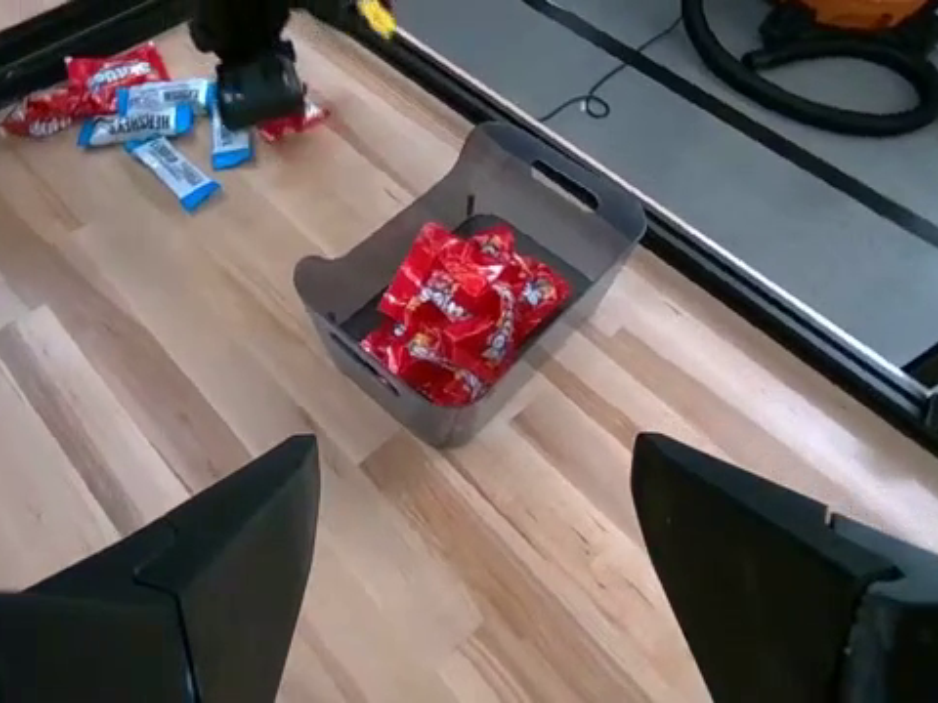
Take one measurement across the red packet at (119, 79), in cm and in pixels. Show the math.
True size ≈ 7.9 cm
Endpoints: (76, 88), (166, 71)
Size in pixels = √((166 - 76)² + (88 - 71)²) = 92 px
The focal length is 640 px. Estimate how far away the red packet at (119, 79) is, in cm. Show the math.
Depth = focal length · true size / size in pixels = 640 · 7.9 / 92 = 55.0 cm
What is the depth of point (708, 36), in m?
1.877
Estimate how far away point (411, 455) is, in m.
0.402
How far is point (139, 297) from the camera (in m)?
0.460
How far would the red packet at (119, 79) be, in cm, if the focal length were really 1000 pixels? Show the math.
Depth = focal length · true size / size in pixels = 1000 · 7.9 / 92 = 85.9 cm
